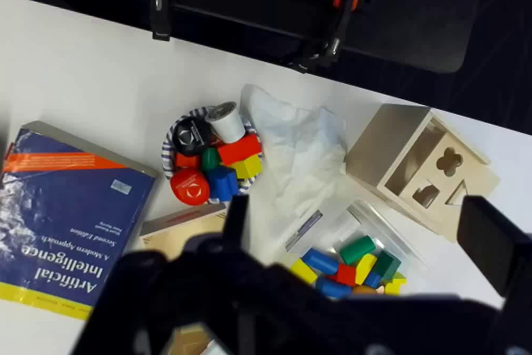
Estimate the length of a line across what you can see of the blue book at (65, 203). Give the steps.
True span ~ 24.9 cm
Opposite edges: (23, 303), (91, 143)
Apparent span = sqrt((91 - 23)**2 + (303 - 143)**2) = 174 px
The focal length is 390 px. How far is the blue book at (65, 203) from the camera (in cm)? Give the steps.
Depth = focal length * true span / apparent span = 390 * 24.9 / 174 = 55.8 cm
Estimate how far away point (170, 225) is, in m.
0.578
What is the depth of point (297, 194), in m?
0.641
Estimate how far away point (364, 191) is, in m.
0.706
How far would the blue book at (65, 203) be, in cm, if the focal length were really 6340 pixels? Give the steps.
Depth = focal length * true span / apparent span = 6340 * 24.9 / 174 = 907.3 cm
